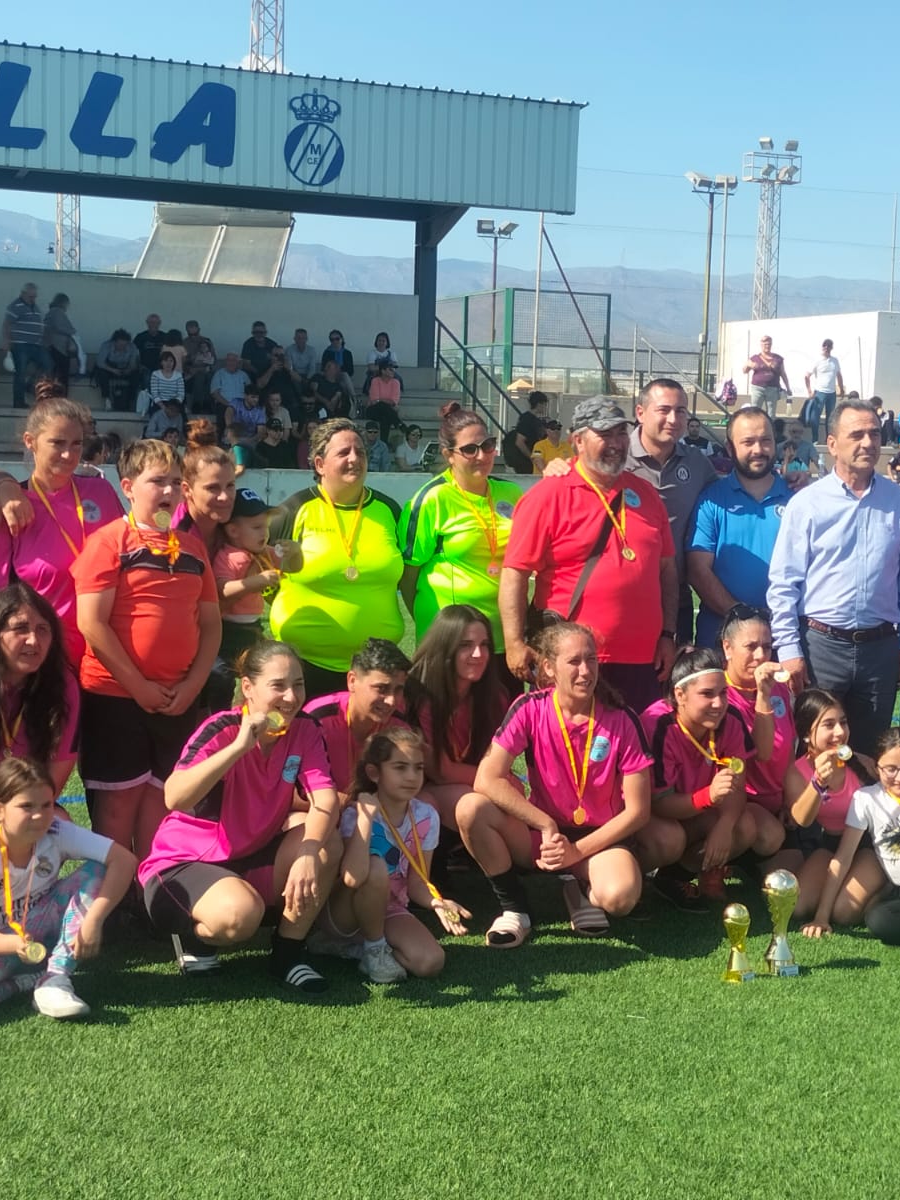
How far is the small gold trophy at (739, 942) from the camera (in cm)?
439.5
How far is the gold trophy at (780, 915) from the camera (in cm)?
446.5
